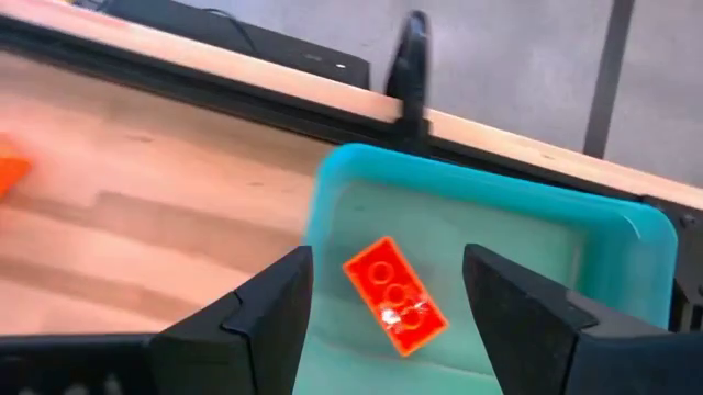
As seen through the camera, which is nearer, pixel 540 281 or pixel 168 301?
pixel 540 281

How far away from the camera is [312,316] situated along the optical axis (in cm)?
23.2

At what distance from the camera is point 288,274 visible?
0.274ft

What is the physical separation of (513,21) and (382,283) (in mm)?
1259

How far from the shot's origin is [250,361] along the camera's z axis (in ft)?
0.20

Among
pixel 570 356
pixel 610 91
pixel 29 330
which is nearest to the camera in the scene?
pixel 570 356

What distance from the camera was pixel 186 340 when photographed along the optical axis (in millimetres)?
42

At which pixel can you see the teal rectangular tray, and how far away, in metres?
[627,224], 0.202 metres

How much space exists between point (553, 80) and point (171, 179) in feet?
4.12

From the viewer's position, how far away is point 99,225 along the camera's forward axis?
23.3 cm

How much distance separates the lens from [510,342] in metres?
0.08

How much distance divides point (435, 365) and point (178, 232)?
0.632 ft

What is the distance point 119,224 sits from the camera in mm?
234

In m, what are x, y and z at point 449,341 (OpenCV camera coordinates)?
(0.060, 0.096, 0.237)

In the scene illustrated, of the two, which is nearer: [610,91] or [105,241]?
[105,241]

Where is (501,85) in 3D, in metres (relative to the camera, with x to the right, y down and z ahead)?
(0.459, -0.365, 1.146)

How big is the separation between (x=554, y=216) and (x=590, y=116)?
1152mm

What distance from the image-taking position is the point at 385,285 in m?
0.21
